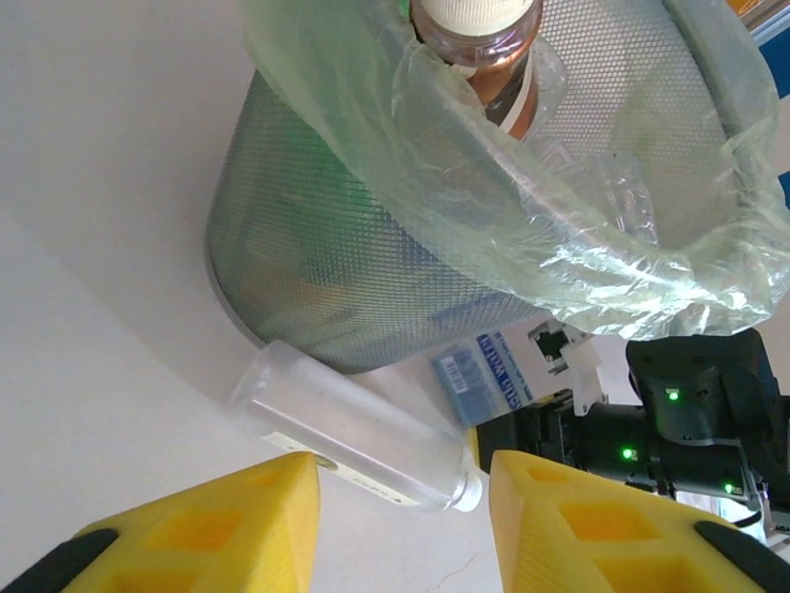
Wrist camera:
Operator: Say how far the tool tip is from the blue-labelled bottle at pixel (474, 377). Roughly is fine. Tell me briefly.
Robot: Estimated at 33 centimeters.
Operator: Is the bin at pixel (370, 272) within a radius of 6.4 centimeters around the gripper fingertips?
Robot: no
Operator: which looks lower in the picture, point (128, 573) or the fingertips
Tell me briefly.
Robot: In the picture, point (128, 573) appears lower than the fingertips.
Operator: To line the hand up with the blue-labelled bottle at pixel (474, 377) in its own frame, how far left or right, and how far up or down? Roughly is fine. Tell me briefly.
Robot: It's 6 centimeters to the right and 17 centimeters down.
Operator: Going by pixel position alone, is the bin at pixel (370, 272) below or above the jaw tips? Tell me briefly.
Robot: The bin at pixel (370, 272) appears above the jaw tips in the picture.
